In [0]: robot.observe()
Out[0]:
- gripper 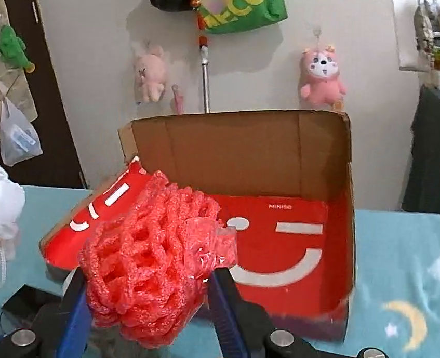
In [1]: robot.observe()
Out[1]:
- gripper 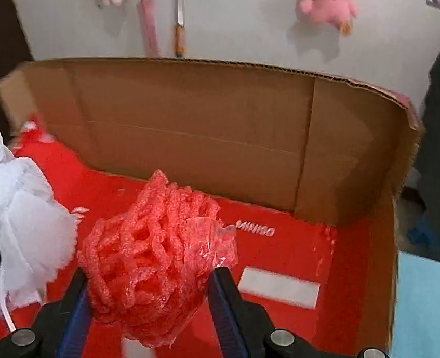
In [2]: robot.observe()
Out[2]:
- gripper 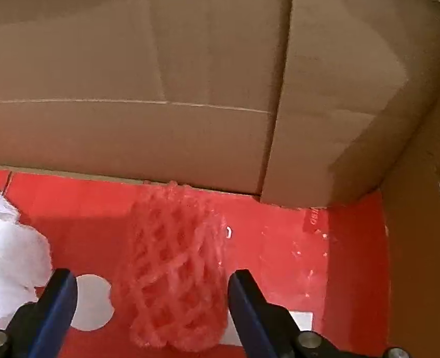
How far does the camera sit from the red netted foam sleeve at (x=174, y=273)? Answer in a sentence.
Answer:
In camera coordinates, the red netted foam sleeve at (x=174, y=273) has a depth of 0.117 meters.
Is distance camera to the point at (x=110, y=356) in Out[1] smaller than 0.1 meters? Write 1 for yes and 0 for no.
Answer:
0
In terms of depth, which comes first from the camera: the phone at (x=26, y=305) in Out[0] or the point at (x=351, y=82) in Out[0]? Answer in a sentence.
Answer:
Comparing the phone at (x=26, y=305) in Out[0] and the point at (x=351, y=82) in Out[0], the smaller distance from the camera belongs to the phone at (x=26, y=305) in Out[0].
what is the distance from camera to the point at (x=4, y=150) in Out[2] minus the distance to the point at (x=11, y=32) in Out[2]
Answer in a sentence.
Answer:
The point at (x=4, y=150) in Out[2] is more remote from the camera than the point at (x=11, y=32) in Out[2] by 0.077 meters.
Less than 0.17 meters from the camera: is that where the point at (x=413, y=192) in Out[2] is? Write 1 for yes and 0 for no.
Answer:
1
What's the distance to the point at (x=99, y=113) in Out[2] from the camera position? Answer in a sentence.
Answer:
The estimated depth of the point at (x=99, y=113) in Out[2] from the camera is 0.143 meters.
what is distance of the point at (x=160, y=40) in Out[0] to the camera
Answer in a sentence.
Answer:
From the look of it, the point at (x=160, y=40) in Out[0] is 1.360 meters from the camera.
